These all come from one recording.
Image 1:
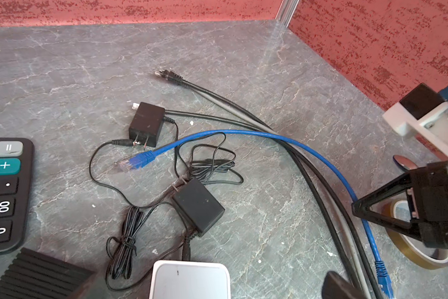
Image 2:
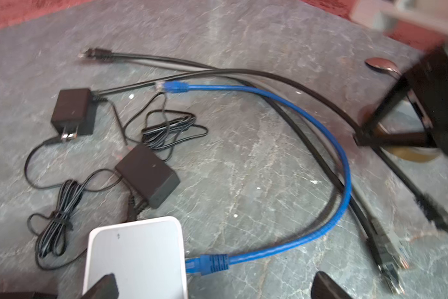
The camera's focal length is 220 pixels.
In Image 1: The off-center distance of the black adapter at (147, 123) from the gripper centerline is 82 mm to the left.
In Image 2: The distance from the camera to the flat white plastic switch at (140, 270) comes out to 159 mm.
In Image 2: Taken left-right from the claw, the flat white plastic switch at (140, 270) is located 51 mm to the left.
